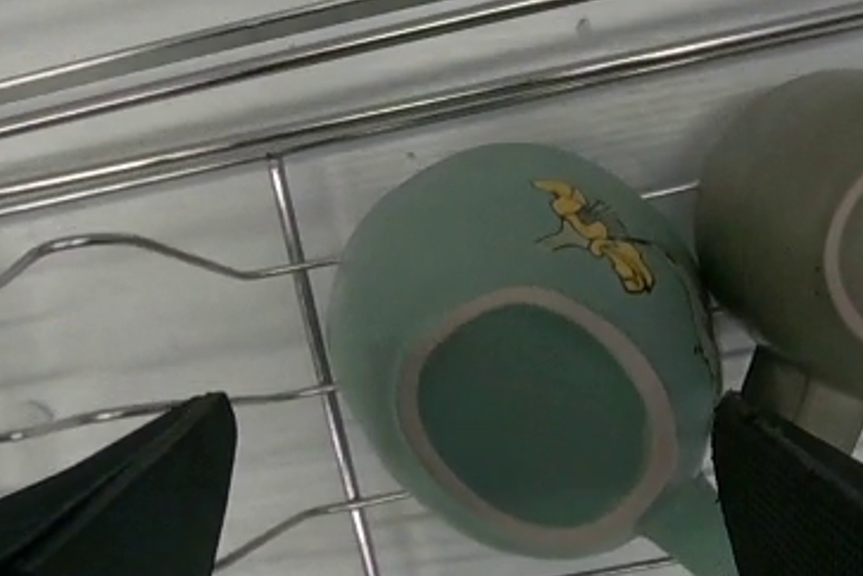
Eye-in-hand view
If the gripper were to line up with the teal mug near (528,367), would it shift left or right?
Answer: right
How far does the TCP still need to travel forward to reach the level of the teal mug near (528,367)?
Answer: 0.009m
